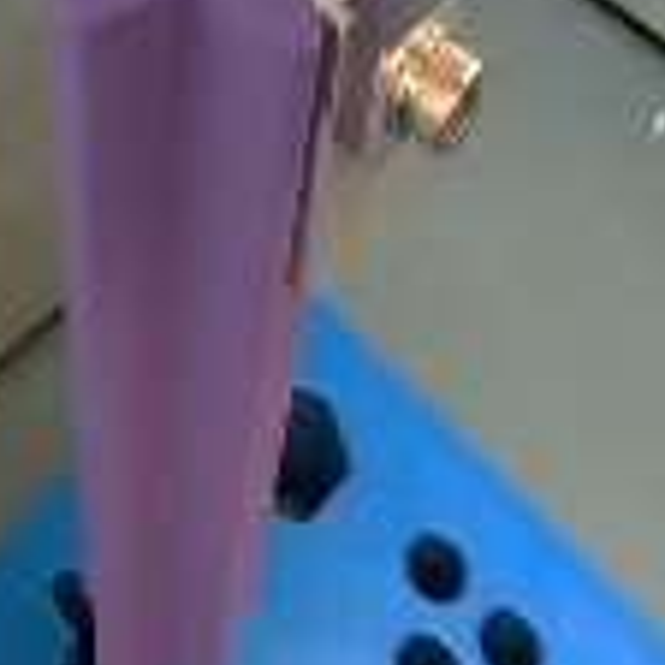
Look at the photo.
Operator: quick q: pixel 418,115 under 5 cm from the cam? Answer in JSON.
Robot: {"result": false}
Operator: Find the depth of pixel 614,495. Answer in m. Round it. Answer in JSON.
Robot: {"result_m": 0.38}
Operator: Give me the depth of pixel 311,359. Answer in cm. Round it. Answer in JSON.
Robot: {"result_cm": 32}
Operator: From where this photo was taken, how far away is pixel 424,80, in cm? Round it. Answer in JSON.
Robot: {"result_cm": 11}
